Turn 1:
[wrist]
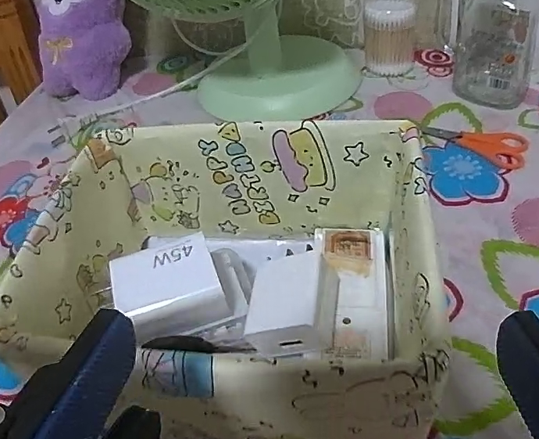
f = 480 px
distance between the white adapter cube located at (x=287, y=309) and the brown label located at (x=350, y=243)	7.6 cm.
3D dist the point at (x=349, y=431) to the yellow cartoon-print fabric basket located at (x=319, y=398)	3.8 cm.
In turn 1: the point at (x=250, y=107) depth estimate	45.6 cm.
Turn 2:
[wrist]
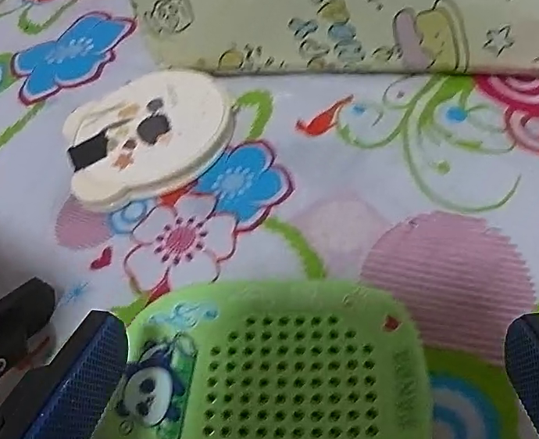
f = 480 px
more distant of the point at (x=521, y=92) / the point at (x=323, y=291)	The point at (x=521, y=92).
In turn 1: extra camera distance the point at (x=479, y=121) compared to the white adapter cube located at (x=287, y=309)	17.9 cm.
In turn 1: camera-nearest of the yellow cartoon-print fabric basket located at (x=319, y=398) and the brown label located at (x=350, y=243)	The yellow cartoon-print fabric basket.
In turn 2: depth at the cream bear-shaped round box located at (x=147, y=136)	19.4 cm.
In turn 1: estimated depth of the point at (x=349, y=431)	18.7 cm.
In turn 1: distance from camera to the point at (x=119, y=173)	30.0 cm.
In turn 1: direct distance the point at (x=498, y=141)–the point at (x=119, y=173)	31.3 cm.
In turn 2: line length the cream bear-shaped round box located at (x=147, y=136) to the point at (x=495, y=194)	13.9 cm.
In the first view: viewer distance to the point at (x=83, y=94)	54.4 cm.
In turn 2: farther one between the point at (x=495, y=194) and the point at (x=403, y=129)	The point at (x=403, y=129).
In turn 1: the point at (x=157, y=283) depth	24.0 cm.
